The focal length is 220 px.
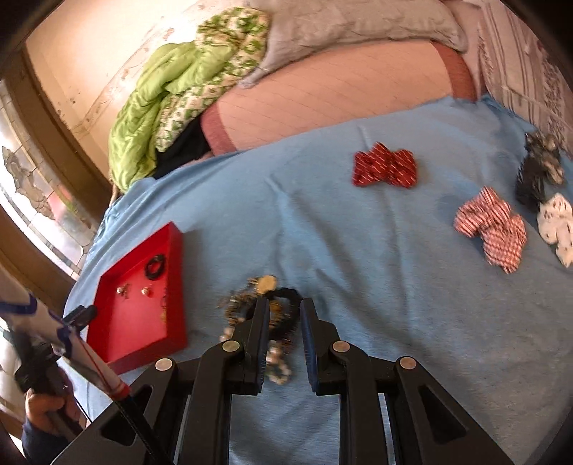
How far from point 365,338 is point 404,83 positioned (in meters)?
0.558

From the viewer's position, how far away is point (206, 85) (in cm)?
46.0

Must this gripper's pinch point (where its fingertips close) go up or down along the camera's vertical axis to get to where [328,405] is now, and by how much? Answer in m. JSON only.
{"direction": "down", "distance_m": 0.084}

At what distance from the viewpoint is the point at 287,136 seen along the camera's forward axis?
20.50 inches

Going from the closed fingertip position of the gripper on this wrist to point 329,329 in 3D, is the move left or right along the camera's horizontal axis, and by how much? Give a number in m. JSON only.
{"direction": "right", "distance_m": 0.020}

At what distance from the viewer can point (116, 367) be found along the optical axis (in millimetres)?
206

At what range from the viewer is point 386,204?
23.9 cm

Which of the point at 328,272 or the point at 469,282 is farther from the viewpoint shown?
the point at 328,272

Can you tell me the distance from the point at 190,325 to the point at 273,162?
33.6 centimetres

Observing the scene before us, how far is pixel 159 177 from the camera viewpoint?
64.0 centimetres

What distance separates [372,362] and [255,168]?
431mm

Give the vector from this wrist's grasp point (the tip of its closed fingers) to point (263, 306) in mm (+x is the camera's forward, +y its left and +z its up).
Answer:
(-22, 11, 7)

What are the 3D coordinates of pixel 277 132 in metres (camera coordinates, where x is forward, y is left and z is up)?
(0.516, 0.014, 0.299)

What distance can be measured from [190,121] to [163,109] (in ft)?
0.495

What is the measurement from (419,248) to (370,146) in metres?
0.226

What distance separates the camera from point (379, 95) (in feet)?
1.304

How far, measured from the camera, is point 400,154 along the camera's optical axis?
238 millimetres

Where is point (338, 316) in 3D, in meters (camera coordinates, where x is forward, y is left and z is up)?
(0.180, -0.048, -0.060)

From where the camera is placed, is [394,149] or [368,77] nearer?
[394,149]

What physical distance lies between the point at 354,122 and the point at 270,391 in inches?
20.09

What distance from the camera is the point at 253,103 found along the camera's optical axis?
1.562ft

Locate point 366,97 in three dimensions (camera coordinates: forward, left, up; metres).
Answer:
(0.408, -0.201, 0.360)

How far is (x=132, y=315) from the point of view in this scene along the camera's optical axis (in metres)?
0.289

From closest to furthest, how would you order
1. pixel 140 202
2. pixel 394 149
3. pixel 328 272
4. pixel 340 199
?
pixel 328 272
pixel 340 199
pixel 394 149
pixel 140 202

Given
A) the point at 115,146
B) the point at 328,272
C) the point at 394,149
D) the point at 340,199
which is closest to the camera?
the point at 328,272

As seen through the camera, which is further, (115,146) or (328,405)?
(115,146)

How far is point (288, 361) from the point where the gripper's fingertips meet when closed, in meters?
0.075
